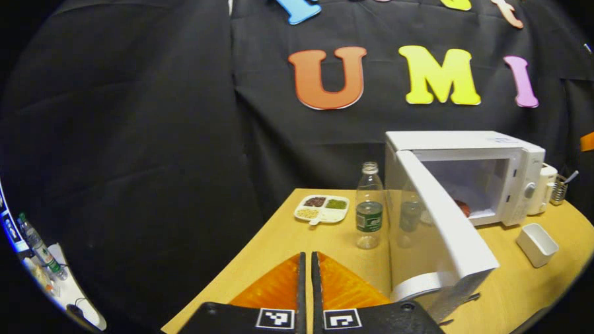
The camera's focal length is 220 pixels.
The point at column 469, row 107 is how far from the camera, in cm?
61.5cm

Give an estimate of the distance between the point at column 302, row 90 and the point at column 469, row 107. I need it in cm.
69.8cm

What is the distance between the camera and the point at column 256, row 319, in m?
0.062m

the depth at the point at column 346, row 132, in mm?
765mm

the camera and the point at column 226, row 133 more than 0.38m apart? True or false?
True

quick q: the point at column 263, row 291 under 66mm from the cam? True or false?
False

